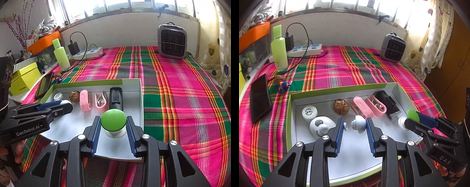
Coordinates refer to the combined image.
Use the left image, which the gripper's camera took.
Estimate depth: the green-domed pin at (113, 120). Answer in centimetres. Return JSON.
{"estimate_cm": 11.4}
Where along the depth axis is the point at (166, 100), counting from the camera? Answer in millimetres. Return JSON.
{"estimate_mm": 174}
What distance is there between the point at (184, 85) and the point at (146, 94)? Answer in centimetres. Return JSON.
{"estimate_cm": 11.2}
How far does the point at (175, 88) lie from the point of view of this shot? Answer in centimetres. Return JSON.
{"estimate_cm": 19.2}
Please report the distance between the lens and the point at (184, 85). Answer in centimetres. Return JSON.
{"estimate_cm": 19.3}
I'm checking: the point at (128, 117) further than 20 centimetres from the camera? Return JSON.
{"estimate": false}
